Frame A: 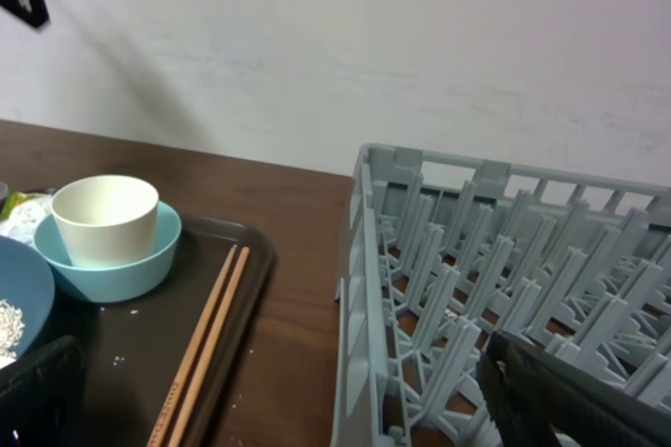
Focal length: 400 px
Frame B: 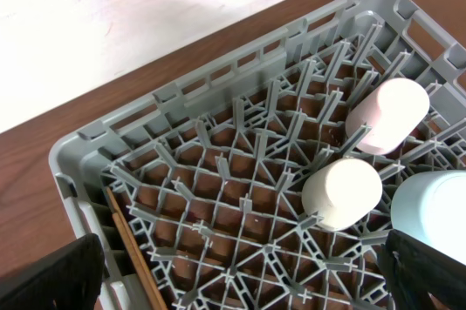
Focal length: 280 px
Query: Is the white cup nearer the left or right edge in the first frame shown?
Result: Left
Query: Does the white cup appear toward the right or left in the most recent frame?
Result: Right
